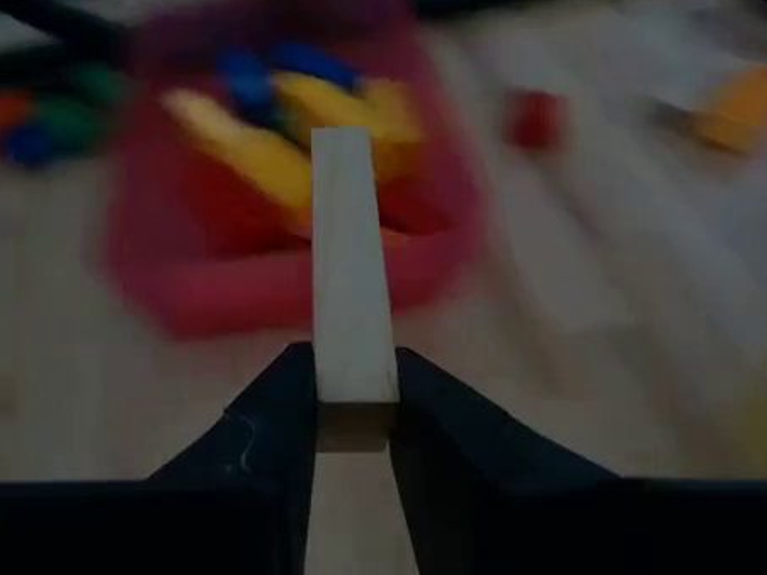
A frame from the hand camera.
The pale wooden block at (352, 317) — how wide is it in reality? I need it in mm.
Something like 13 millimeters.
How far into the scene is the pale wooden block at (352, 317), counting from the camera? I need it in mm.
Approximately 99 millimeters.
